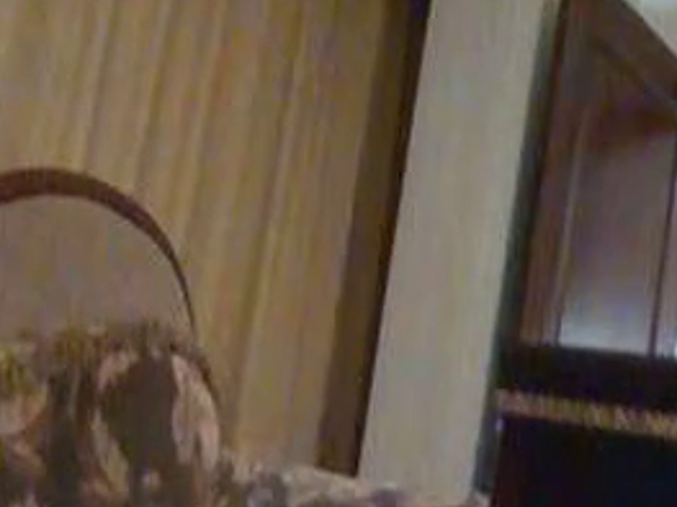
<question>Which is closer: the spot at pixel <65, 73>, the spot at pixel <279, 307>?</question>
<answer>The spot at pixel <65, 73>.</answer>
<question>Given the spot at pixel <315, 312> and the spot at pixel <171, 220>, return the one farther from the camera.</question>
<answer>The spot at pixel <315, 312>.</answer>
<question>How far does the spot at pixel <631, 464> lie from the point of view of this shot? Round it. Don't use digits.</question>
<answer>Sixty-one centimetres.</answer>
